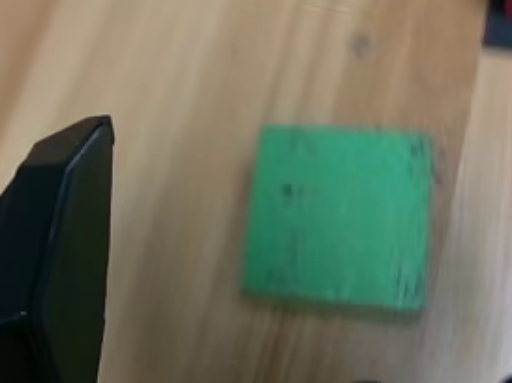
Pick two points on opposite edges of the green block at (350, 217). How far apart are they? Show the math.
Actual span ≈ 4.2 cm
Opposite edges: (247, 210), (430, 224)
Span in pixels = √((430 - 247)² + (224 - 210)²) = 184 px
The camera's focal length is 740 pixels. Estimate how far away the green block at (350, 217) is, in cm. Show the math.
Depth = focal length × actual span / span in pixels = 740 × 4.2 / 184 = 16.9 cm
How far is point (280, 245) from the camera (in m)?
0.171
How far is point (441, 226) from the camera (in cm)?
20.0
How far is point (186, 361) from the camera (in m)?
0.199
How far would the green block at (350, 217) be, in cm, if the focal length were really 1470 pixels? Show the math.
Depth = focal length × actual span / span in pixels = 1470 × 4.2 / 184 = 33.6 cm
